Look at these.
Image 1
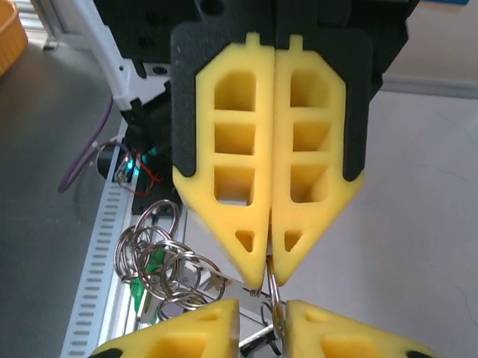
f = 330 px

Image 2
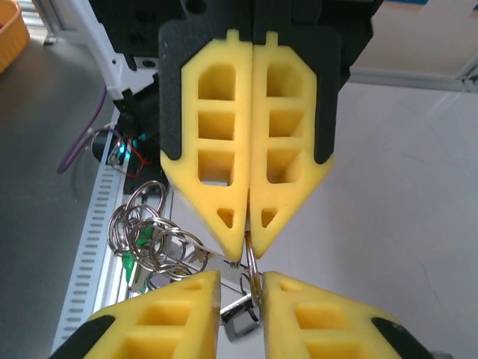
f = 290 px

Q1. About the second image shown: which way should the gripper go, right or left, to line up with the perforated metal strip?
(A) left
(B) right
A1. A

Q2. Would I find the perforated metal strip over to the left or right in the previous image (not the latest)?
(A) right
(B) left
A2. B

